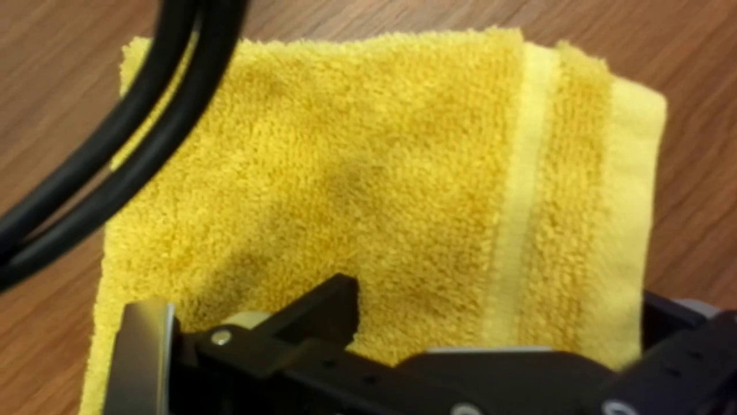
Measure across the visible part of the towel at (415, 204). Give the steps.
Real size ≈ 18.0 cm
Edge pixels: (105, 232), (654, 184)
Size in pixels = √((654 − 105)² + (232 − 184)²) = 551 px
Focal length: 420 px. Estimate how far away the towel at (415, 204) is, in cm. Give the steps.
Depth = focal length × real size ÷ size in pixels = 420 × 18.0 ÷ 551 = 13.7 cm
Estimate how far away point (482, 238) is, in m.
0.13
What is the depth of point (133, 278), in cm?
14.5
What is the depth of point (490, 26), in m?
0.15
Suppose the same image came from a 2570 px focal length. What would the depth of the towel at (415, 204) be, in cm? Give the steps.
Depth = focal length × real size ÷ size in pixels = 2570 × 18.0 ÷ 551 = 84.0 cm
